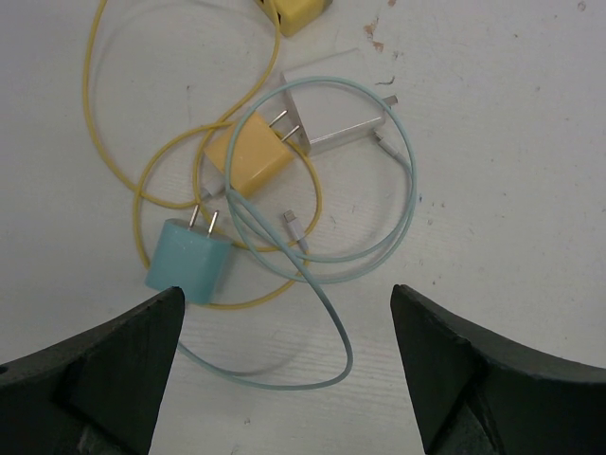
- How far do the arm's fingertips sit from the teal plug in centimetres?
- 9.8 centimeters
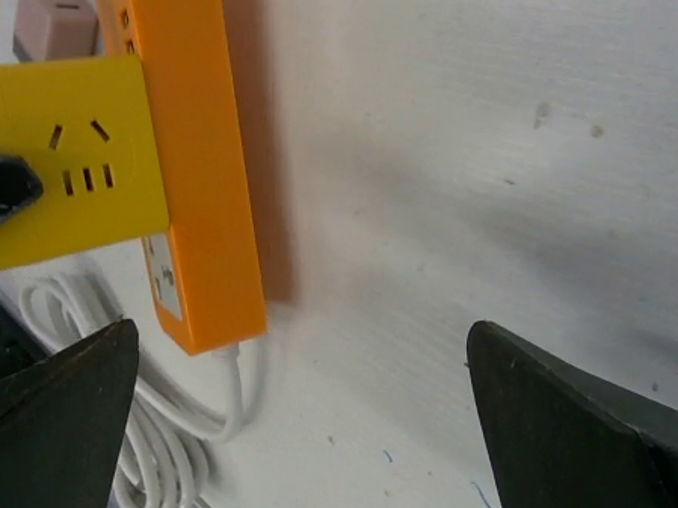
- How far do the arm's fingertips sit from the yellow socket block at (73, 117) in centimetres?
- 9.8 centimeters
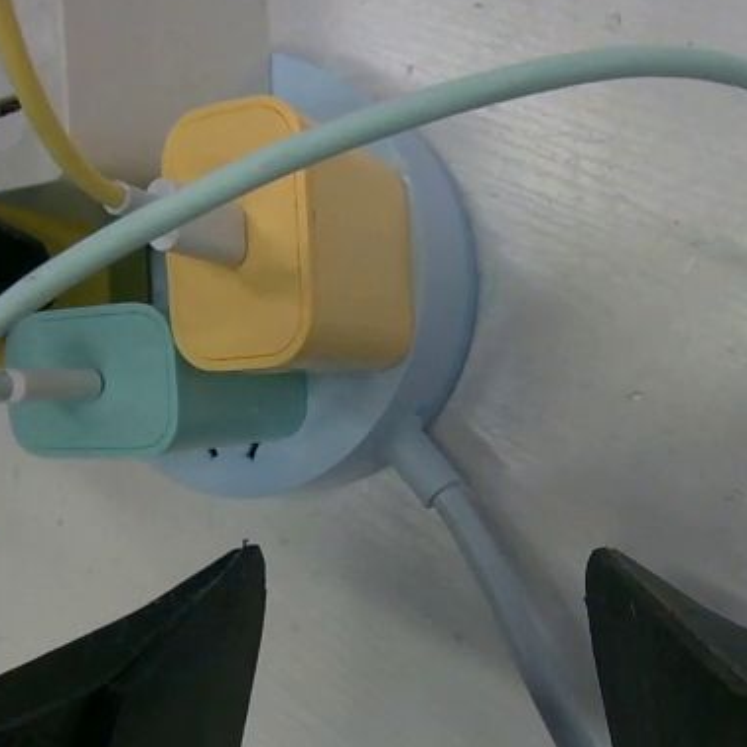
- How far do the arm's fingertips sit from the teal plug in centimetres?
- 5.7 centimeters
